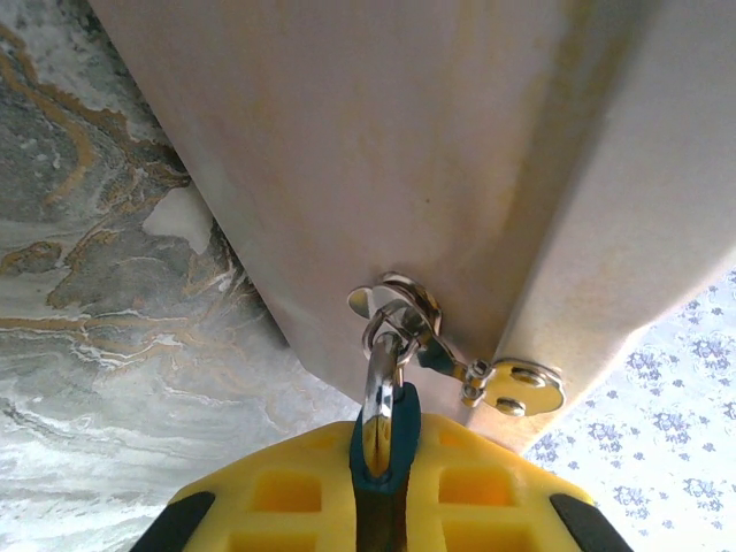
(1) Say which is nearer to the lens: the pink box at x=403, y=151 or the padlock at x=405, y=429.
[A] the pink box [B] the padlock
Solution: [A]
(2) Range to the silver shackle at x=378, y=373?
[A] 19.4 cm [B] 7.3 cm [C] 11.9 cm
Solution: [B]
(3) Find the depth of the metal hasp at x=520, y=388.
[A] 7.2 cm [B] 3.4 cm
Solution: [A]
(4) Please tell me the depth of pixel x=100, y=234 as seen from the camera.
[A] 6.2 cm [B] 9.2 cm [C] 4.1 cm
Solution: [B]
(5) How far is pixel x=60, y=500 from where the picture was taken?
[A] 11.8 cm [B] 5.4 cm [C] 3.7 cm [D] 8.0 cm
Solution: [A]
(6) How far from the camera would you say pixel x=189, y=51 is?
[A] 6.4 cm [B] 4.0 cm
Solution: [A]
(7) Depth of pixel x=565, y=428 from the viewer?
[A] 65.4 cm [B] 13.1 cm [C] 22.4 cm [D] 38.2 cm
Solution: [A]
